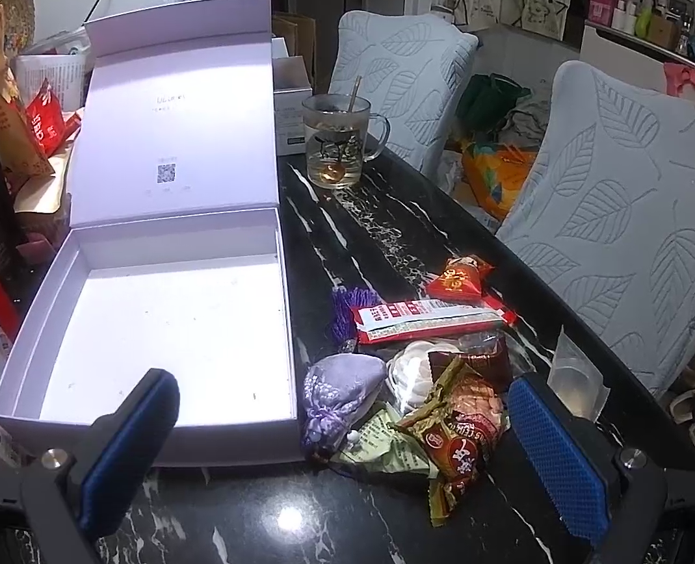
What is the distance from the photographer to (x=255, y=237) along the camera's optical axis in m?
0.386

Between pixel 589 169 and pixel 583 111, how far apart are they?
9.6cm

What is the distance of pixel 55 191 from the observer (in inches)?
14.24

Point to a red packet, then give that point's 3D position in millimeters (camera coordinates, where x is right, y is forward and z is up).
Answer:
[461,269], at (104, 353, 10)

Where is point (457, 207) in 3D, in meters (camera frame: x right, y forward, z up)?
(0.143, 0.498, 0.095)

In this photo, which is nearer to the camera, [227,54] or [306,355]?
[306,355]

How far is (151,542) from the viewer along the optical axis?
0.193 meters

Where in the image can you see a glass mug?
[337,142]

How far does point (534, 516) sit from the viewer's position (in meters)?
0.217

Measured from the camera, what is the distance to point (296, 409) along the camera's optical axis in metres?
0.218

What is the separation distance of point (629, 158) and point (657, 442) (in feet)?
1.404

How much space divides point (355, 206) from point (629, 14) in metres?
1.592

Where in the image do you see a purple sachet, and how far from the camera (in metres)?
(337, 388), 0.247 metres

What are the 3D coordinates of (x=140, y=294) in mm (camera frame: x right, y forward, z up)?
(-199, 349, -15)

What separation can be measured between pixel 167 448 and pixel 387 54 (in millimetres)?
842

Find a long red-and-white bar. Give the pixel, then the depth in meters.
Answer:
(429,318), 0.326 meters

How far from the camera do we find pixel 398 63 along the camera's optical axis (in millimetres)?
743

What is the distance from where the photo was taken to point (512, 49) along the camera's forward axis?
6.315ft

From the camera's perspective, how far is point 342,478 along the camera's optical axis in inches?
9.53

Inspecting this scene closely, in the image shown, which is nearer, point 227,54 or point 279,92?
point 227,54

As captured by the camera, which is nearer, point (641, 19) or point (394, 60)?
point (394, 60)

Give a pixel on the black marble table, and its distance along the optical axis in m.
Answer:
(314,551), 0.203 m
